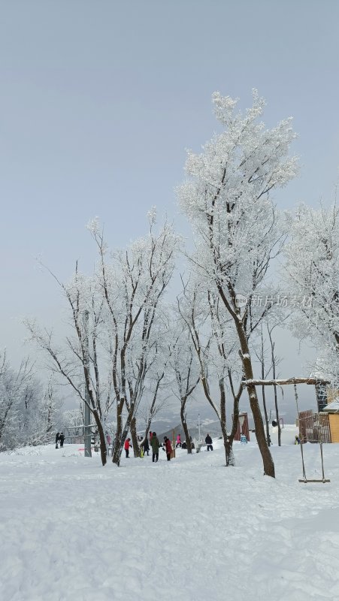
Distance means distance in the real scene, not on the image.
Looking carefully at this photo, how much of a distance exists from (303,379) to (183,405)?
15.4 meters

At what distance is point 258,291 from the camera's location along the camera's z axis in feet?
51.6

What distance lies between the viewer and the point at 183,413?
90.7ft

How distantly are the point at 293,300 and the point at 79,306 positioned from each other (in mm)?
9695

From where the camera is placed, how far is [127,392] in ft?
72.3

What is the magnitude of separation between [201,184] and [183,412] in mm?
17072

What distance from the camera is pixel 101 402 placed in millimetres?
22938

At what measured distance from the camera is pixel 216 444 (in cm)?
3378

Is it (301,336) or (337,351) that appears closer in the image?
(337,351)

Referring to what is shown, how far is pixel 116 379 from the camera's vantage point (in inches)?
717

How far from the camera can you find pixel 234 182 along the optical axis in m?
15.5

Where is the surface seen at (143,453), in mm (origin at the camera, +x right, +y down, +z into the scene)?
(-1654, 9616, 25422)

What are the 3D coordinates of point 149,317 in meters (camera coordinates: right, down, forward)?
(-0.94, 0.81, 19.36)

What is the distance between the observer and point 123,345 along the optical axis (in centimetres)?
1831

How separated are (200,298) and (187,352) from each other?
8.89 m

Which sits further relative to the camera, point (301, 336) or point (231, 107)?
point (301, 336)

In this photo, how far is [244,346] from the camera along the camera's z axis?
14016mm

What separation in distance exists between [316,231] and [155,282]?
7.57 meters

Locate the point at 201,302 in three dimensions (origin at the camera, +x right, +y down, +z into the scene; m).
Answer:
(1.70, 0.10, 21.22)

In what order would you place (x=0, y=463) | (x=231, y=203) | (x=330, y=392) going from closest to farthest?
(x=231, y=203)
(x=0, y=463)
(x=330, y=392)

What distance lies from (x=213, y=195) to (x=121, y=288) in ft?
22.2

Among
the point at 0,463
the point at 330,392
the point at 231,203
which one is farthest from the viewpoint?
the point at 330,392

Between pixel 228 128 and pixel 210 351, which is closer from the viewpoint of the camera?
pixel 228 128
